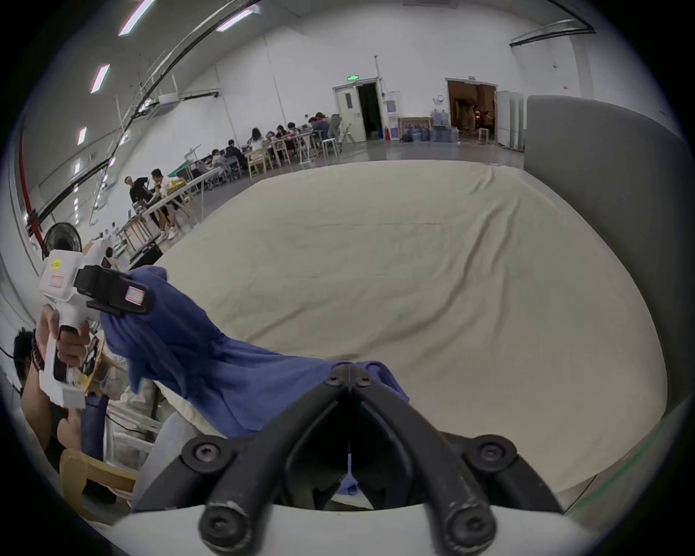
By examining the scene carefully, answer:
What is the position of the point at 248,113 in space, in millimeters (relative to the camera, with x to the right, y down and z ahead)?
(-3744, -6193, 5524)

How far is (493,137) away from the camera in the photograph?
4772 millimetres

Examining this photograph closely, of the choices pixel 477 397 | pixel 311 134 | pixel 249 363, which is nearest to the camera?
pixel 477 397

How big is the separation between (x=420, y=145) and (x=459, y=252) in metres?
5.453

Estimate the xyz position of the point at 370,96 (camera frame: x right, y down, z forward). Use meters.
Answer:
(0.742, -5.743, 4.831)

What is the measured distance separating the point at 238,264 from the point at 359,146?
610.8cm

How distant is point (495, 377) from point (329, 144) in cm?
563.5

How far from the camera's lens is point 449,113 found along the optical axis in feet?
14.127

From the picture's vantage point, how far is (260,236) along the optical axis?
2.143 feet

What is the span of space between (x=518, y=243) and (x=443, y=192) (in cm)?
36.4

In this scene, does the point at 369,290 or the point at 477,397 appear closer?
the point at 477,397

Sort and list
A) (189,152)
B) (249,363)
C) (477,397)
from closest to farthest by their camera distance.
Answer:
(477,397) → (249,363) → (189,152)

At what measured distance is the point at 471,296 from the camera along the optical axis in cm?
32.4

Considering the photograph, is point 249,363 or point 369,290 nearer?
point 249,363

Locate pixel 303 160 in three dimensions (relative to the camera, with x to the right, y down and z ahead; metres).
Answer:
(-1.143, -3.026, 4.689)

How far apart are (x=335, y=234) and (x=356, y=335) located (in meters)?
0.325

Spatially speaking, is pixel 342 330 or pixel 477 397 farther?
pixel 342 330

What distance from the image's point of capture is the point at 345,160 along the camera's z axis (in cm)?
392.3

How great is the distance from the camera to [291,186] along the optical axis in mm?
1076

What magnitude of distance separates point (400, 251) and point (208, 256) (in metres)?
0.663

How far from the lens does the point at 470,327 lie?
0.926ft

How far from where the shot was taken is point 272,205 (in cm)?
87.6

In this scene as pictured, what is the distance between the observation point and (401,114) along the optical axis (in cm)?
483.7
